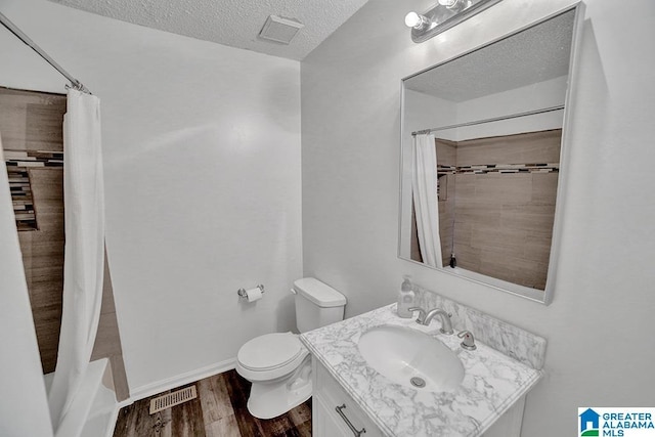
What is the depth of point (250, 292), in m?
2.08
